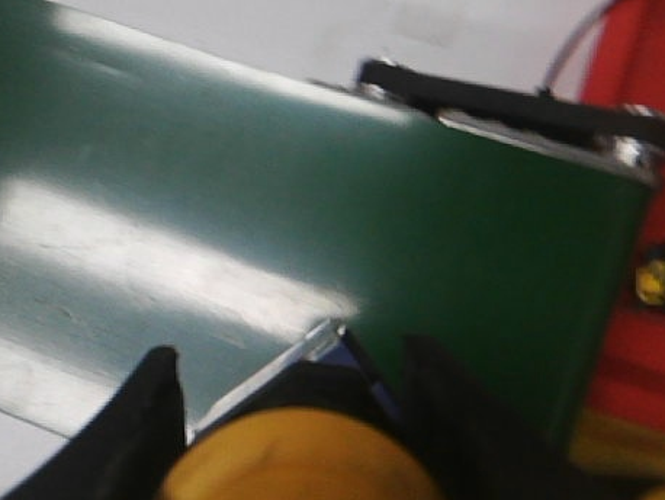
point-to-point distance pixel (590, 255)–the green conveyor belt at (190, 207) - 13.9 cm
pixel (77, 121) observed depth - 26.0 cm
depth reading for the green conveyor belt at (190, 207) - 25.5 cm
